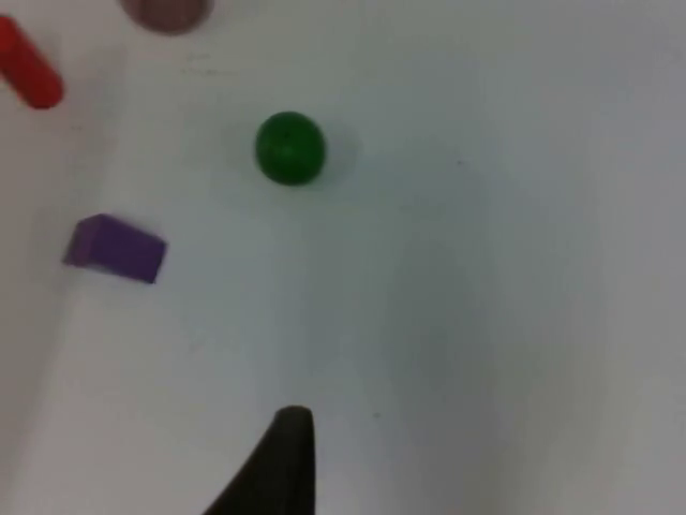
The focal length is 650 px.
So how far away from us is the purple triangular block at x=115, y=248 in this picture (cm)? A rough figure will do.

38

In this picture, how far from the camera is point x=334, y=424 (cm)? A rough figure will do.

37

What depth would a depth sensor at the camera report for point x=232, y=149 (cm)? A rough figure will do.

43

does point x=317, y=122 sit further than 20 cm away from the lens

yes

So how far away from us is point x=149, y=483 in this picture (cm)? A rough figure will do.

36

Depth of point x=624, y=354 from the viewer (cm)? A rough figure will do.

38

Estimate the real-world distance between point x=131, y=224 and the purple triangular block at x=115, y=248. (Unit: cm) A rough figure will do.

4

